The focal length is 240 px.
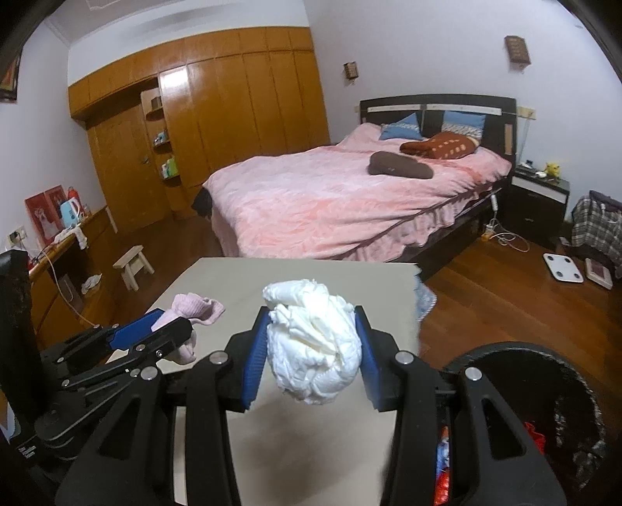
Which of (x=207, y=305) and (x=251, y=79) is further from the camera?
(x=251, y=79)

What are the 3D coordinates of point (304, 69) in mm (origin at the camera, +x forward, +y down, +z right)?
(2752, -2765, -109)

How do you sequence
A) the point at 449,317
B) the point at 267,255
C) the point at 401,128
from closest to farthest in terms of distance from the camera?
1. the point at 267,255
2. the point at 449,317
3. the point at 401,128

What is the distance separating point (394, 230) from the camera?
0.878 metres

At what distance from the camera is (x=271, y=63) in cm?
250.4

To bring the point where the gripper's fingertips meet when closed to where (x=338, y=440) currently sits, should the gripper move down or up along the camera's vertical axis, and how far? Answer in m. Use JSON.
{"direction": "down", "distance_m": 0.178}

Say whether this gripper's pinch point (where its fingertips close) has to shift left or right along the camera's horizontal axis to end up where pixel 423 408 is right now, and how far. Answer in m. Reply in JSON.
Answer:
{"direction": "right", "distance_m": 0.030}

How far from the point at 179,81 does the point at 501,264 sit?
3.712 metres

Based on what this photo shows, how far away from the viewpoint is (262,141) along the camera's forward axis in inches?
117.59

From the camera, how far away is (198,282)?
1.794 ft

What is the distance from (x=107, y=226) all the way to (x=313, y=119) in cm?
308.8

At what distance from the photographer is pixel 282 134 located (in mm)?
3083

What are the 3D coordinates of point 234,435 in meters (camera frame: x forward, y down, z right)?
(0.228, 0.230, -0.099)

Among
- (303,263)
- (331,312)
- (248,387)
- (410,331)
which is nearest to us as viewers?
(248,387)

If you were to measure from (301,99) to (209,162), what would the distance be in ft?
5.300

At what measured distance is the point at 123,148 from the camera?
2.390 m

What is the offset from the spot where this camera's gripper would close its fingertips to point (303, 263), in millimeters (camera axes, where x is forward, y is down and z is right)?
(414, -18, -20)

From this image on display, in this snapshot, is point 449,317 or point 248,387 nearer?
point 248,387

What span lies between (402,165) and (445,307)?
697 mm

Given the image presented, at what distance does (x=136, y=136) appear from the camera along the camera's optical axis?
2.428m

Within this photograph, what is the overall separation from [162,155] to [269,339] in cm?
345.2

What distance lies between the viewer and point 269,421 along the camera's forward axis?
24.6 cm

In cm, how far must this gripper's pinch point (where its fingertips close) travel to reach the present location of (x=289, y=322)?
3.7

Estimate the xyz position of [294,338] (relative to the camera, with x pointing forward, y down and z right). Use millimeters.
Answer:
(94, 34, -7)

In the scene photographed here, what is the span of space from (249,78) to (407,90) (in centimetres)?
203.2

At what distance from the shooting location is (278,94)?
277.7 cm

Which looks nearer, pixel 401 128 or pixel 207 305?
pixel 207 305
